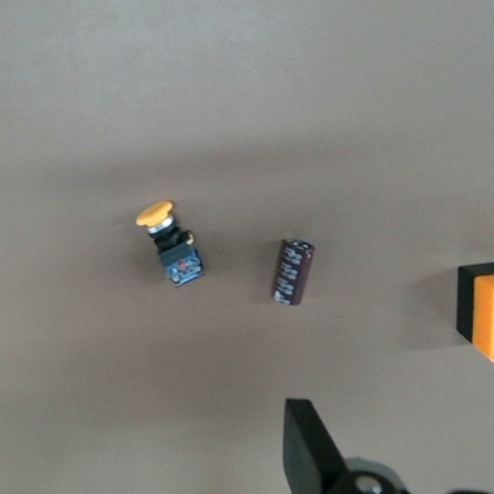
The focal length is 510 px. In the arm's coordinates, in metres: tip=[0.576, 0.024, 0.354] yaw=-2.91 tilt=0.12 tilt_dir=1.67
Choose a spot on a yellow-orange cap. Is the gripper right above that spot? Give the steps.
Yellow-orange cap: at (153, 214)
Going straight down, the gripper lands at: (163, 208)
Offset right in the image ≈ -0.009 m
Offset up in the image ≈ -0.005 m
Image right, in the arm's axes = (cos(yaw), sin(yaw)) = (cos(-2.91), sin(-2.91)) = (-0.973, -0.230)
Image up, in the arm's axes = (-sin(yaw), cos(yaw)) = (0.230, -0.973)
Move = offset right · image right + offset up · image up = -0.009 · (-0.973, -0.230) + (-0.005) · (0.230, -0.973) = (0.008, 0.007) m
New position = tip + move = (0.576, 0.024) + (0.008, 0.007) = (0.584, 0.031) m
Length of the move = √(0.008² + 0.007²) = 0.011 m
Lined up (within 0.02 m)? 0.011 < 0.02, so yes
